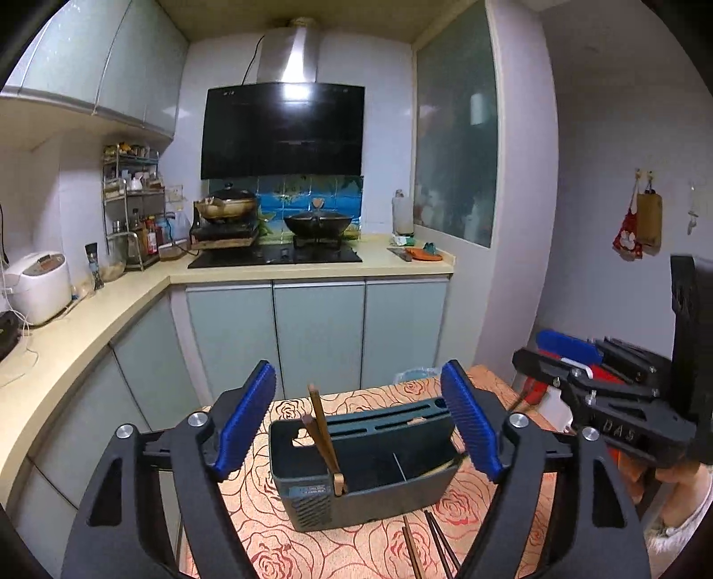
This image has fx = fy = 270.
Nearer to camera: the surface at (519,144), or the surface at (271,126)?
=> the surface at (519,144)
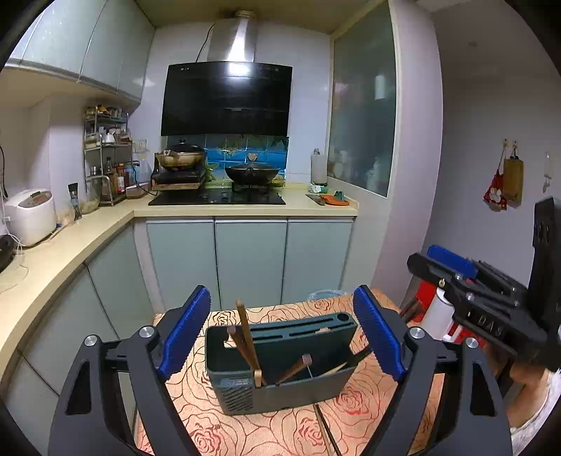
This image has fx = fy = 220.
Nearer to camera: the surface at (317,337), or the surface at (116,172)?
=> the surface at (317,337)
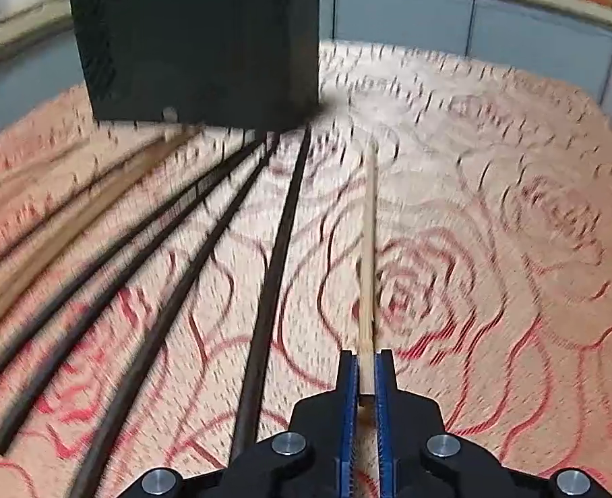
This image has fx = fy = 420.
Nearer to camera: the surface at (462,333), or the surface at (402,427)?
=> the surface at (402,427)
